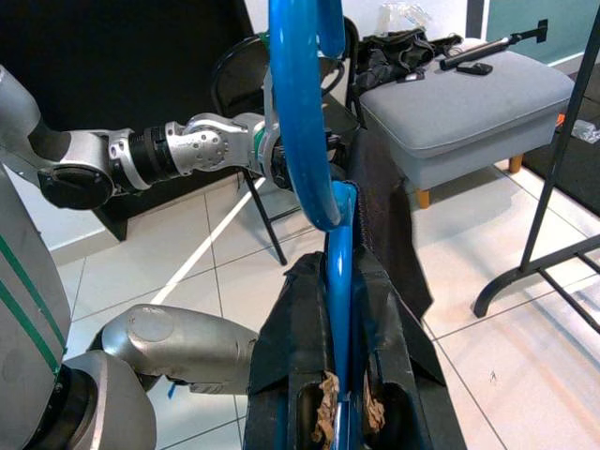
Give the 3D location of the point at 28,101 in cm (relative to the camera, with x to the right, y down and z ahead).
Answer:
(-22.7, -9.9, 31.3)

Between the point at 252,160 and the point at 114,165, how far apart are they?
0.134 meters

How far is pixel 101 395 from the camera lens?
300mm

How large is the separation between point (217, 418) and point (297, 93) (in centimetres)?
100.4

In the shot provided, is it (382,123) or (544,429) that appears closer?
(544,429)

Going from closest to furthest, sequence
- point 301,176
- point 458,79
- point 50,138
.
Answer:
point 301,176 < point 50,138 < point 458,79

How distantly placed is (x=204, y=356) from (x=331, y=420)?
0.421 meters

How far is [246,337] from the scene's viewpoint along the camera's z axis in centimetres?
51.0

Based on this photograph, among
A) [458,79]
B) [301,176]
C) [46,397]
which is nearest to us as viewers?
[301,176]

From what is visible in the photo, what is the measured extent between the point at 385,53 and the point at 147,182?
94.9 cm

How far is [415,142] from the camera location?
945 millimetres

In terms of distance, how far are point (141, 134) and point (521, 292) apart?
3.026 ft

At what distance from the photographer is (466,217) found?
1081mm

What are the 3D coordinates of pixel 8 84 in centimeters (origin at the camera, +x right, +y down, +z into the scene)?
(-23.1, -10.7, 29.8)

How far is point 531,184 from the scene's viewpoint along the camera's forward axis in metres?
1.101

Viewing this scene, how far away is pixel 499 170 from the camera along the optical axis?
116.6cm

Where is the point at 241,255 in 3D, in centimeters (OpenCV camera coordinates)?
(-19.8, 11.7, 125.7)

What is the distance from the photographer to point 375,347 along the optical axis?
6.8 centimetres

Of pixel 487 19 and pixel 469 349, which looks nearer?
pixel 469 349

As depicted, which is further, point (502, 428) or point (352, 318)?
point (502, 428)

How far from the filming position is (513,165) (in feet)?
3.680

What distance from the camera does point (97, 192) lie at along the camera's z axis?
36.1cm

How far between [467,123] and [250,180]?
1.921ft
